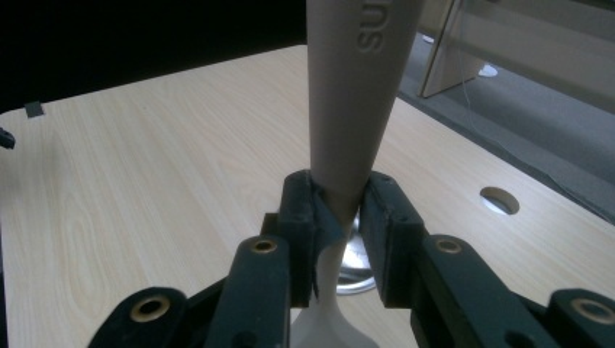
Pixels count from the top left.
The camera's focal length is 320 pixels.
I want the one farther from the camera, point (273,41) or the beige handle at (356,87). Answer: point (273,41)
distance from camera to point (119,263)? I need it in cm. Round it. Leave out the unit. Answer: 32
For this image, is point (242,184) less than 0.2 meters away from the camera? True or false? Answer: false
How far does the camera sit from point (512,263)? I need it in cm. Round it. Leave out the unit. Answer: 35
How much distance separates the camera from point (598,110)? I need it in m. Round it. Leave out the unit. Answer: 2.20
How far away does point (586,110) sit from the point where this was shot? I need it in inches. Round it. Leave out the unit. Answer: 86
